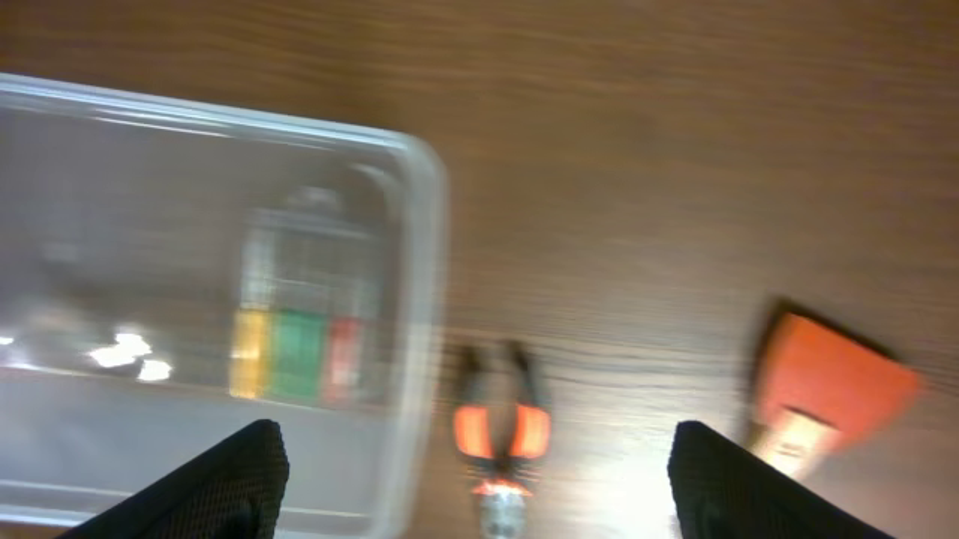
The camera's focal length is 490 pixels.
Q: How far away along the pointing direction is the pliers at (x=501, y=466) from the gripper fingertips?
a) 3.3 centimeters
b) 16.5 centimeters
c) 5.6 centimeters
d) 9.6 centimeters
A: b)
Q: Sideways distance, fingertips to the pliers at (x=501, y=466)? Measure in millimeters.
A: 16 millimeters right
